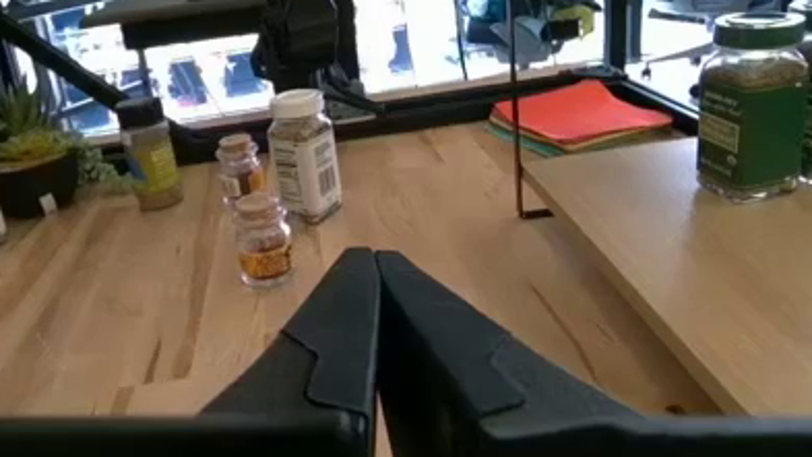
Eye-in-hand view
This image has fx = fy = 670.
How far ahead along the tool axis is the green-lidded jar at (757, 69) from the TCP? [inches] Digits only.
11.4

Exercise: find the lateral displacement from the fingertips to the green-lidded jar at (757, 69). [inches]
right: 9.7

